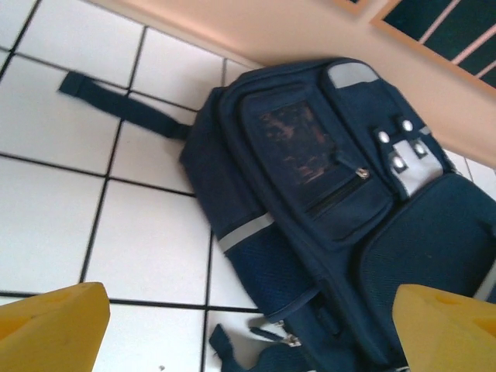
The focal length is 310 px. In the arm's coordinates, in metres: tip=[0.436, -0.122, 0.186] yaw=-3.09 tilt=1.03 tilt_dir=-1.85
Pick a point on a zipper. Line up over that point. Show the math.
Zipper: at (362, 177)
Where the gripper would land: (140, 328)
Gap right in the picture ≈ 0.186 m
Gap up in the picture ≈ 0.144 m
Picture right, in the arm's axes = (cos(yaw), sin(yaw)) = (cos(-3.09), sin(-3.09)) = (-0.999, -0.052)
Picture up, in the arm's axes = (-sin(yaw), cos(yaw)) = (0.052, -0.999)
Move = gap right * picture right + gap up * picture up = 0.186 * (-0.999, -0.052) + 0.144 * (0.052, -0.999) = (-0.178, -0.154) m
New position = tip + move = (0.436, -0.122) + (-0.178, -0.154) = (0.258, -0.276) m
Length of the move = sqrt((-0.178)^2 + (-0.154)^2) = 0.235 m
Lined up already (within 0.02 m)? 0.235 >= 0.02, so no
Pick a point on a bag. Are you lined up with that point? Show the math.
Bag: at (335, 201)
Where the gripper would land: (140, 328)
Gap right in the picture ≈ 0.147 m
Gap up in the picture ≈ 0.109 m
Picture right, in the arm's axes = (cos(yaw), sin(yaw)) = (cos(-3.09), sin(-3.09)) = (-0.999, -0.052)
Picture up, in the arm's axes = (-sin(yaw), cos(yaw)) = (0.052, -0.999)
Move = gap right * picture right + gap up * picture up = 0.147 * (-0.999, -0.052) + 0.109 * (0.052, -0.999) = (-0.141, -0.117) m
New position = tip + move = (0.436, -0.122) + (-0.141, -0.117) = (0.295, -0.239) m
Length of the move = sqrt((-0.141)^2 + (-0.117)^2) = 0.183 m
Lined up (within 0.02 m)? 0.183 >= 0.02, so no
